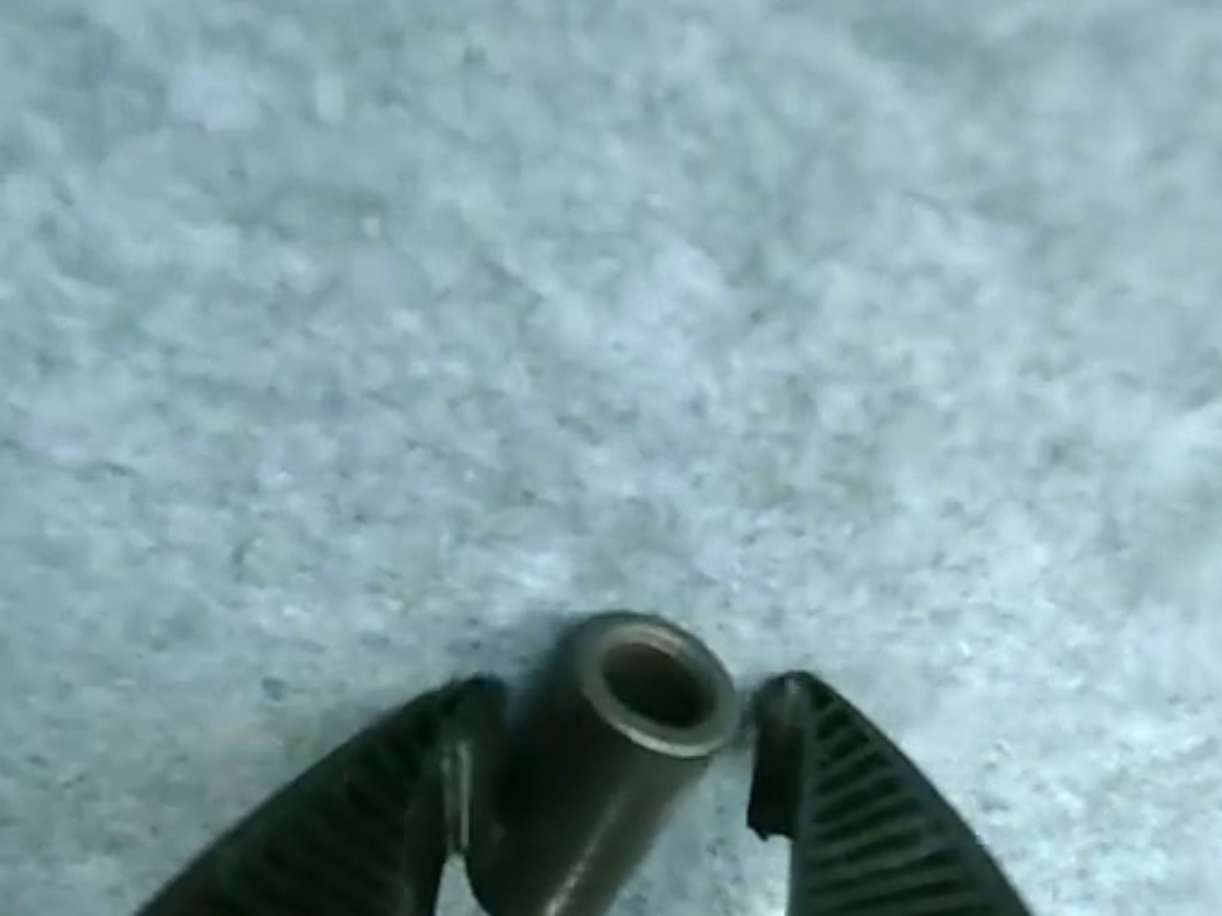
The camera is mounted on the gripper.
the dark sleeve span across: 0.02m
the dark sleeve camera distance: 0.10m
